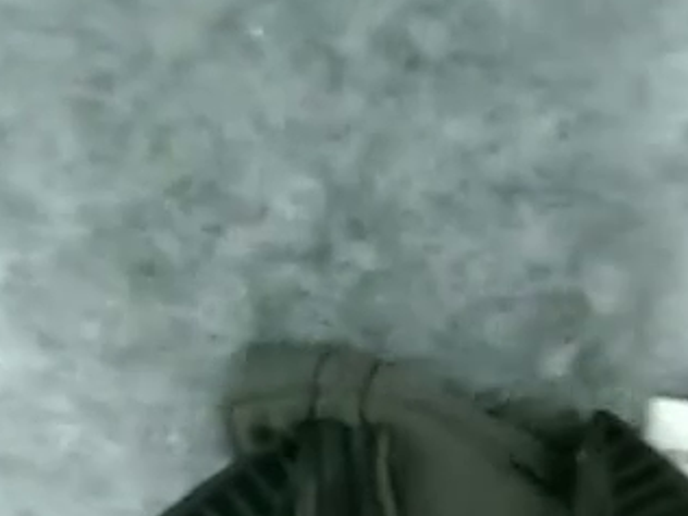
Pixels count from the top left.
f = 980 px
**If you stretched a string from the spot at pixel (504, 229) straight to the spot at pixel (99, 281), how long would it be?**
4.9 cm.

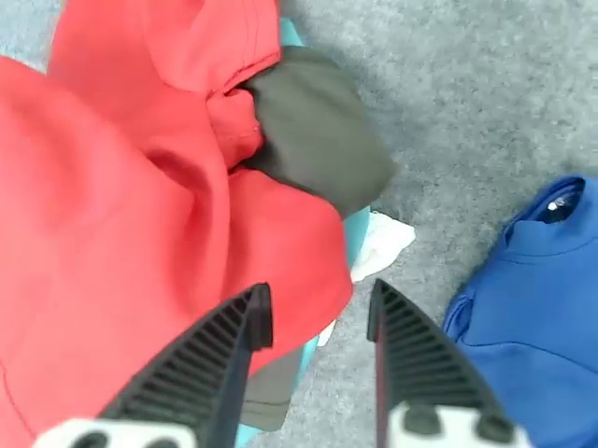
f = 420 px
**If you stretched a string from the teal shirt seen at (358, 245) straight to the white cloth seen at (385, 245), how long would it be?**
1.5 cm.

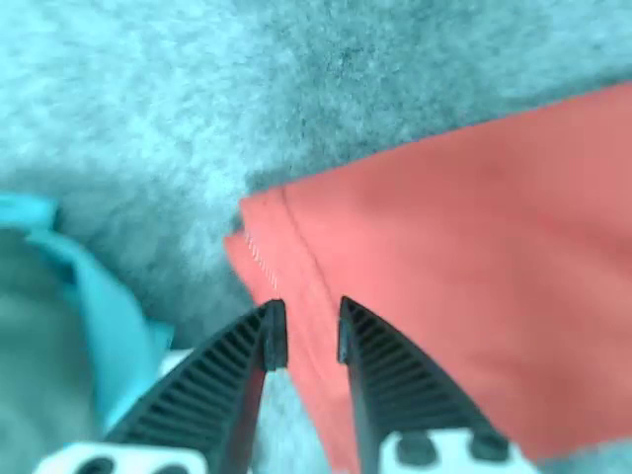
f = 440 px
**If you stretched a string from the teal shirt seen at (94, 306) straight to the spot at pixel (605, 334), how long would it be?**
20.7 cm.

